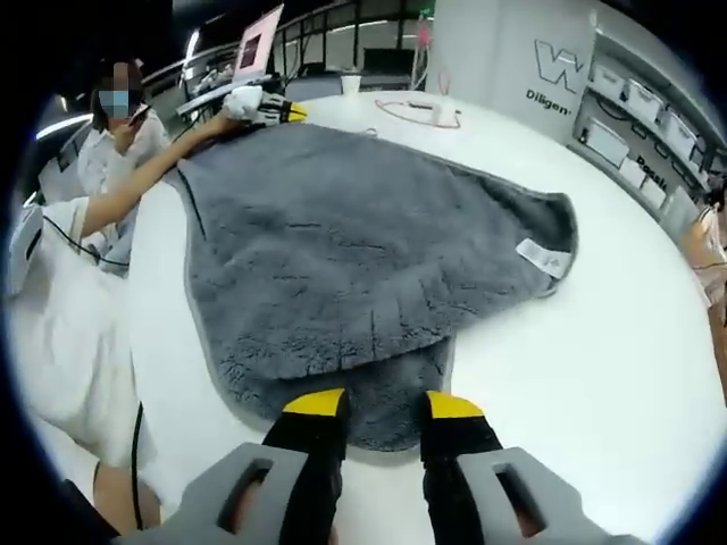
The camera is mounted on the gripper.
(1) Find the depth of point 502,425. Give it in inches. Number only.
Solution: 4.1
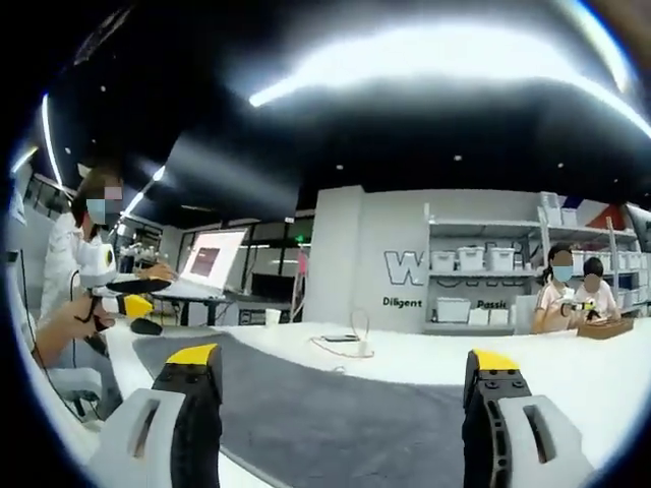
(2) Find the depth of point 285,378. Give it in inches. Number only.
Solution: 14.2
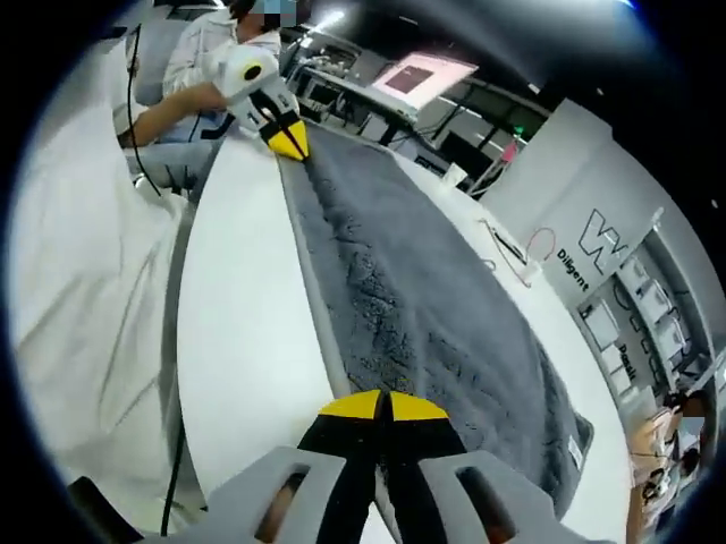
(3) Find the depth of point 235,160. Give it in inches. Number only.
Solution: 7.7
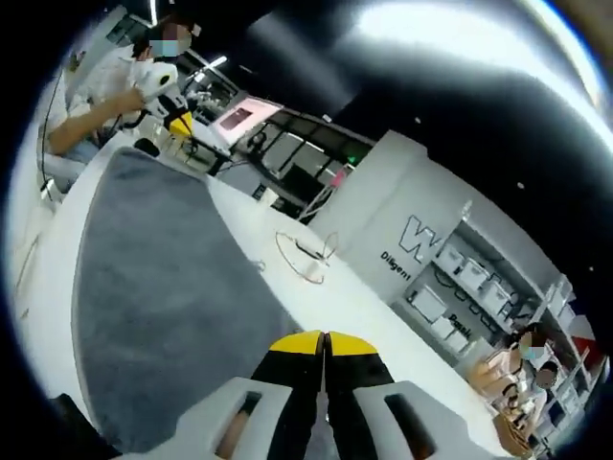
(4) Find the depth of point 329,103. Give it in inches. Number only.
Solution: 22.7
